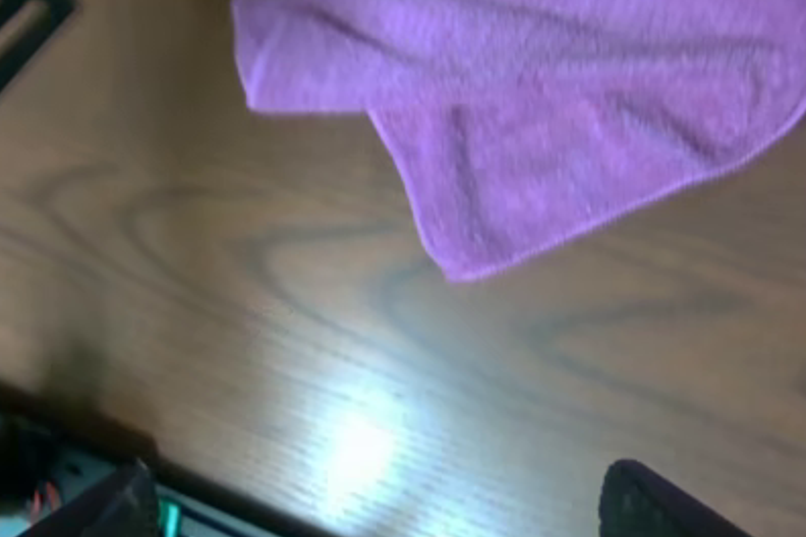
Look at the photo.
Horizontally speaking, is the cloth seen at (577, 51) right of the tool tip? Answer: yes
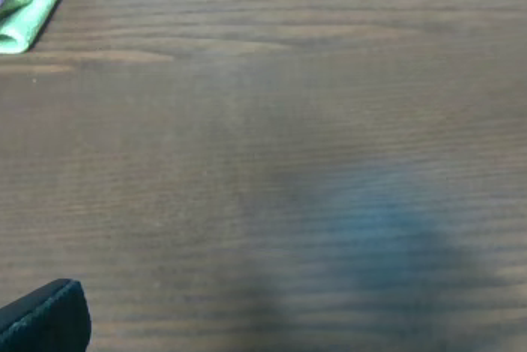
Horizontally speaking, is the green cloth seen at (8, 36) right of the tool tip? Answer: no
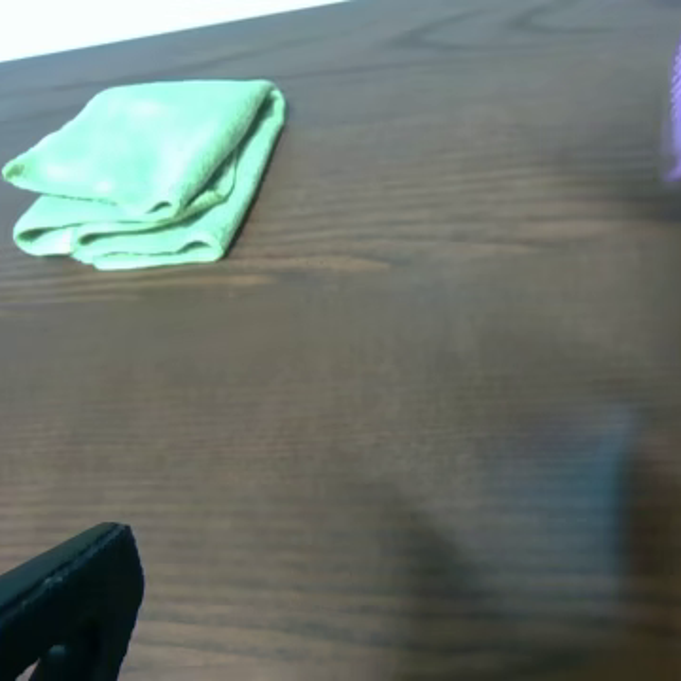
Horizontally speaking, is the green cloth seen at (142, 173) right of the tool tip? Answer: no
